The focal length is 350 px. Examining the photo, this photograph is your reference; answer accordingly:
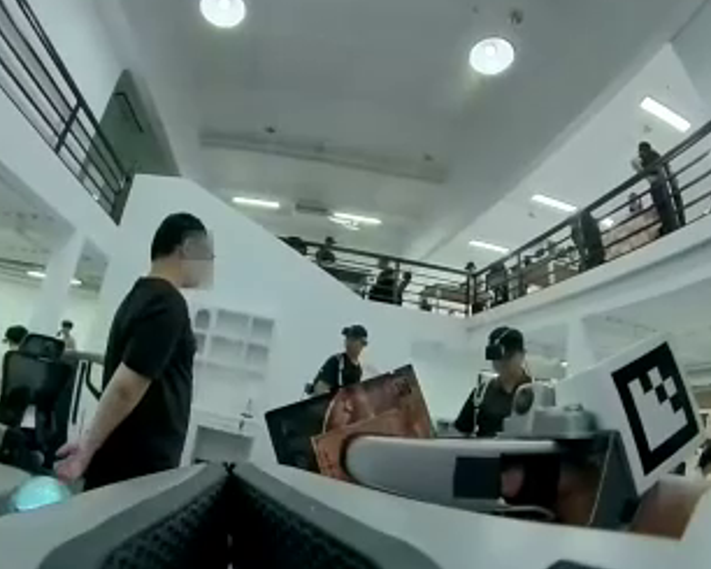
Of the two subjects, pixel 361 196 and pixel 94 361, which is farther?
pixel 361 196

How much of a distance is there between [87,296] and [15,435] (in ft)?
19.051

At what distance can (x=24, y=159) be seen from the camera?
2.091m

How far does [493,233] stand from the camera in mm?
9644

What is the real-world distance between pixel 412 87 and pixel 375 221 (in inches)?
172.94

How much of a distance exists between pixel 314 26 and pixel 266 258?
3532 millimetres

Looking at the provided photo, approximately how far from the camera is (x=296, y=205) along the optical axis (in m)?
9.259

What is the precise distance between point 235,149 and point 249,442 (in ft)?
20.032

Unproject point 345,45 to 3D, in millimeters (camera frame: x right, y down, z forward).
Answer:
(48, -3633, 4963)

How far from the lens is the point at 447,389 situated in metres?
7.563

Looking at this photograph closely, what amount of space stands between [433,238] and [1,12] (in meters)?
9.505

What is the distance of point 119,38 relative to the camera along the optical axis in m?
3.545

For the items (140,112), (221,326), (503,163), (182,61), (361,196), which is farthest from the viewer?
(361,196)

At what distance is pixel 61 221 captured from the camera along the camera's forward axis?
2.946 metres

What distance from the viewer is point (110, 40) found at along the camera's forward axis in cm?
348.2

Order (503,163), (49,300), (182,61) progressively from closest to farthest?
(49,300) → (182,61) → (503,163)

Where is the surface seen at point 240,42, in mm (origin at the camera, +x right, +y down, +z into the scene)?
(-1536, -3840, 4744)

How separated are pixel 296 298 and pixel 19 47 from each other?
4.268 meters

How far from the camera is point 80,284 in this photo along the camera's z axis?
18.701 feet

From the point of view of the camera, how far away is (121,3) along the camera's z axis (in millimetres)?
3102

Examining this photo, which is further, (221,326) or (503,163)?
(503,163)

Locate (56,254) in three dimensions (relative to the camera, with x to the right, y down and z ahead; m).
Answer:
(-3.304, -0.395, 3.005)

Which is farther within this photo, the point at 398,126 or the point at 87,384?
the point at 398,126
